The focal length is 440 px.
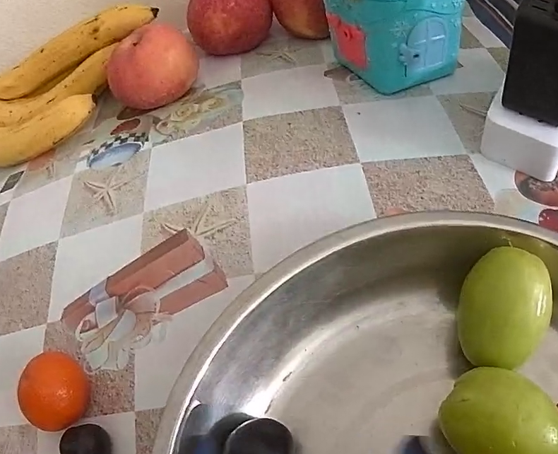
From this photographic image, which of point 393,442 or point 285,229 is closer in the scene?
point 393,442

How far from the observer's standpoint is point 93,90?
347mm

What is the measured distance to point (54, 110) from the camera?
321 millimetres

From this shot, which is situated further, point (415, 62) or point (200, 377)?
point (415, 62)

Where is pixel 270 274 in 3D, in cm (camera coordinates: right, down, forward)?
(-0.4, 1.9, 17.5)

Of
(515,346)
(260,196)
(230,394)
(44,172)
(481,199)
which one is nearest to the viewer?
(515,346)

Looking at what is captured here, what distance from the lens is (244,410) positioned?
0.164 m

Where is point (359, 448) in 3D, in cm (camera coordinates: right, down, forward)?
(3.2, 8.7, 15.4)

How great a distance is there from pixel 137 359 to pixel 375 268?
0.123m

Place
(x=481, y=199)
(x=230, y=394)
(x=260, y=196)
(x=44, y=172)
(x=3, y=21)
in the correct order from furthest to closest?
(x=3, y=21) > (x=44, y=172) > (x=260, y=196) > (x=481, y=199) > (x=230, y=394)

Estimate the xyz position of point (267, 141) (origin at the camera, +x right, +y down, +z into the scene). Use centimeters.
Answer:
(-0.8, -5.5, 27.1)

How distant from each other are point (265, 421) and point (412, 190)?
0.464 ft

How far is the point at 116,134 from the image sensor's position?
1.056 ft

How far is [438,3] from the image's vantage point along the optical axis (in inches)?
9.05

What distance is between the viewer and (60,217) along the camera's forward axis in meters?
0.278

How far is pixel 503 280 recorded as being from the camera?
146mm

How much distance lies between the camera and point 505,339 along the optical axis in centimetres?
14.1

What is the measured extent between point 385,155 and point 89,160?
0.697 feet

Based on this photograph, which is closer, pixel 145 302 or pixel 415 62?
pixel 145 302

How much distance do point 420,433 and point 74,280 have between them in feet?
0.687

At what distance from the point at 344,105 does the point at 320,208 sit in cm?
9.2

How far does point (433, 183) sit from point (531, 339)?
0.109 metres

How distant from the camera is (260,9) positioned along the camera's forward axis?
32.9 centimetres
